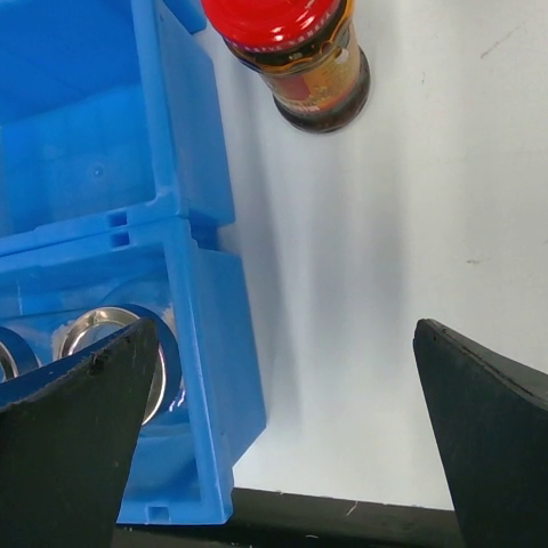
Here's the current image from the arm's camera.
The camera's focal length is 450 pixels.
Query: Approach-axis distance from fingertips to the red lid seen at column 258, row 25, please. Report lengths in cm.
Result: Still 11.7 centimetres.
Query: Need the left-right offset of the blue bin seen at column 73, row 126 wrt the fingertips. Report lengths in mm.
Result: It's 177 millimetres to the left.
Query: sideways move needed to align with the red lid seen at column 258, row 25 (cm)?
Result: Maybe 1.1 centimetres to the left.
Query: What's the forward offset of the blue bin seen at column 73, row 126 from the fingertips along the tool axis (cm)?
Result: Something like 24.9 centimetres.
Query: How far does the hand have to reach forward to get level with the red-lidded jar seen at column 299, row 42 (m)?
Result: Roughly 0.117 metres.
